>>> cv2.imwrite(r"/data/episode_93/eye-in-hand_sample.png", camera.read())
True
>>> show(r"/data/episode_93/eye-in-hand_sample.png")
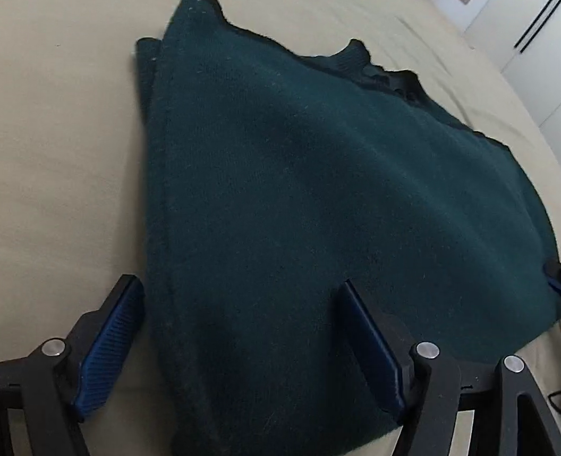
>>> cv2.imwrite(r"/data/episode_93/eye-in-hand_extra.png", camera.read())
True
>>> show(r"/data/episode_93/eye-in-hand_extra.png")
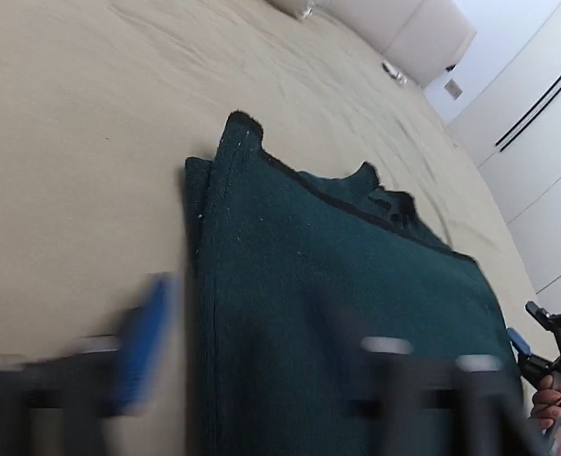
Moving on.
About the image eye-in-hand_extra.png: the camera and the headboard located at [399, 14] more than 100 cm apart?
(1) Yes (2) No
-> 1
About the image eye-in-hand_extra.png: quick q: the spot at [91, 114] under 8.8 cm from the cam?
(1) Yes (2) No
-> 2
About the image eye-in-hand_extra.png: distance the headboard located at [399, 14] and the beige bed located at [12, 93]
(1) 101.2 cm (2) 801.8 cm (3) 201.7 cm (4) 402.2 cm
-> 3
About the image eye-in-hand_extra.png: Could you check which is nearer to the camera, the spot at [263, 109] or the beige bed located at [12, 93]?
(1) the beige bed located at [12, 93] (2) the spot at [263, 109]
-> 1
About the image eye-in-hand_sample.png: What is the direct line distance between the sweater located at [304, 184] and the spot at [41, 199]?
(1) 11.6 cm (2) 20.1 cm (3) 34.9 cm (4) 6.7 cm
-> 1
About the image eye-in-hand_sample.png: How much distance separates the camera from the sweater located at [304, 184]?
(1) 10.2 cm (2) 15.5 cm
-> 2
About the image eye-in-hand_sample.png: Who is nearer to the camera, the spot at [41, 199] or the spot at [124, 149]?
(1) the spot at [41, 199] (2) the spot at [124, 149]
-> 1
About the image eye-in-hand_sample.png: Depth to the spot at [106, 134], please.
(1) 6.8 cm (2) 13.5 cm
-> 2
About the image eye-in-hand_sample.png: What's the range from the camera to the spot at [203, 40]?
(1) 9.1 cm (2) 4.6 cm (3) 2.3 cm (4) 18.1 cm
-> 4
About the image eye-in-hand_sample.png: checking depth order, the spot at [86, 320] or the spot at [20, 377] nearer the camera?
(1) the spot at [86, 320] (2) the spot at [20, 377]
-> 2
